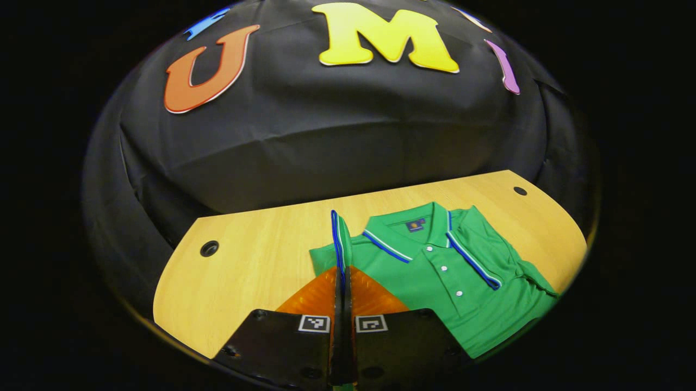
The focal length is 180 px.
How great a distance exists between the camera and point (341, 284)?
10.9cm

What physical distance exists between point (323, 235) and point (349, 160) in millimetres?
187

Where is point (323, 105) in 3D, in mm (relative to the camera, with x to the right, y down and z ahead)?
(-43, -208, 291)

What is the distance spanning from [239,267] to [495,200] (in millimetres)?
552

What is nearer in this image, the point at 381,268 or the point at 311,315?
the point at 311,315

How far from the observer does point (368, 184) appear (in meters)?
0.406

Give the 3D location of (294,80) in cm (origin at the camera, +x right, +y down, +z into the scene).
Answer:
(-10.1, -26.5, 25.3)

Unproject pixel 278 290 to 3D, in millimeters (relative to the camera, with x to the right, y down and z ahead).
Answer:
(-91, 141, 192)

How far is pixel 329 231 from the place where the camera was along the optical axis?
30.0 centimetres

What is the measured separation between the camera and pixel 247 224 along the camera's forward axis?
1.115ft

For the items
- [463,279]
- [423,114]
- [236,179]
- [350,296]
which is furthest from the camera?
[236,179]

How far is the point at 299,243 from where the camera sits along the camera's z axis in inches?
10.99

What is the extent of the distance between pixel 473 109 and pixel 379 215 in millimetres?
404

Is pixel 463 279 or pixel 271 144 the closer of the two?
pixel 463 279

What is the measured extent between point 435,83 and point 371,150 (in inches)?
9.59

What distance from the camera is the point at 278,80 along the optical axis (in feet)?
0.816

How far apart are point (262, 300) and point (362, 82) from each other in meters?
0.449

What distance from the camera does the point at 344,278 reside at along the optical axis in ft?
0.389

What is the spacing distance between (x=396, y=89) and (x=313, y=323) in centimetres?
40.4

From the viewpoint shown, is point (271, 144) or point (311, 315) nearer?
point (311, 315)

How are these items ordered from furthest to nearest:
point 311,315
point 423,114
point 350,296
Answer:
point 423,114 → point 350,296 → point 311,315

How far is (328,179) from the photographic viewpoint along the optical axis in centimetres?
38.5

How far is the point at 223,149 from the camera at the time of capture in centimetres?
30.3
